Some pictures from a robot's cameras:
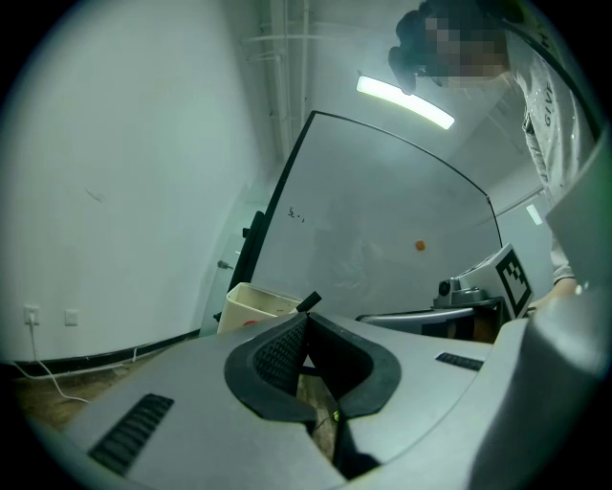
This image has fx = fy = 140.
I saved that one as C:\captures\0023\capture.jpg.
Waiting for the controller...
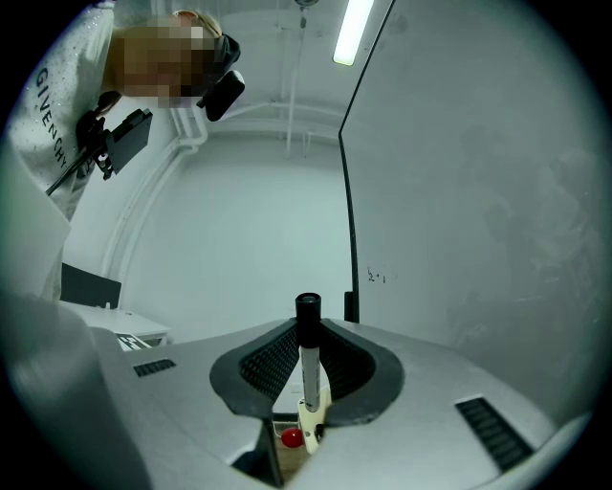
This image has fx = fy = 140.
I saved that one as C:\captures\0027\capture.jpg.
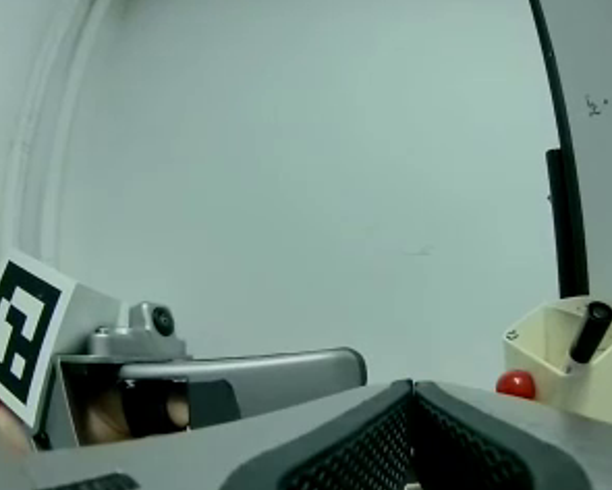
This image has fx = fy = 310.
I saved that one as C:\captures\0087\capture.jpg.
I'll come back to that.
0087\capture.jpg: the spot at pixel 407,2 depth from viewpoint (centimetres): 145.9
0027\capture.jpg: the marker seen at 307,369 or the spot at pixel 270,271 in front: marker seen at 307,369
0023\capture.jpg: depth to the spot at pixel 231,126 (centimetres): 139.1
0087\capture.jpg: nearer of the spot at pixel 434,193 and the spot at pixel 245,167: spot at pixel 434,193
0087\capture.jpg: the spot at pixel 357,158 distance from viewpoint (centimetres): 148.4
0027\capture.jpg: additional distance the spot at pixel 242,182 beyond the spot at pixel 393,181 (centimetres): 157.4
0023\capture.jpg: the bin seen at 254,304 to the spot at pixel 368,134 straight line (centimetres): 74.3
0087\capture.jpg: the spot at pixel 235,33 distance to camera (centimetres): 169.9
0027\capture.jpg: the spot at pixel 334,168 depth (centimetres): 211.2
